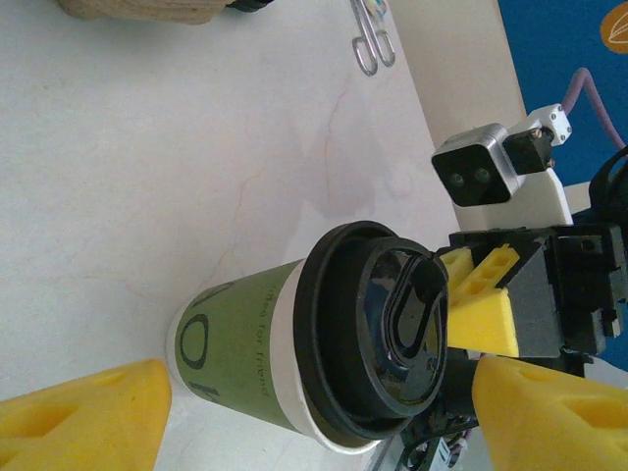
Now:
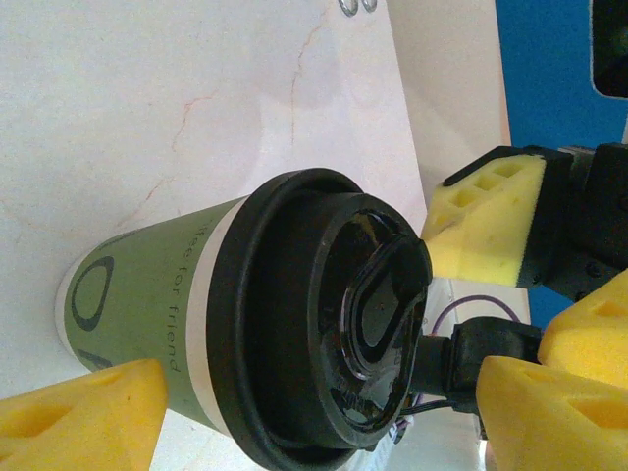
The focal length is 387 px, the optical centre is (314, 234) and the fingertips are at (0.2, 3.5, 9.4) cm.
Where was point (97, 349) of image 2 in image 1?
[205, 382]
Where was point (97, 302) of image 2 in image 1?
[200, 351]
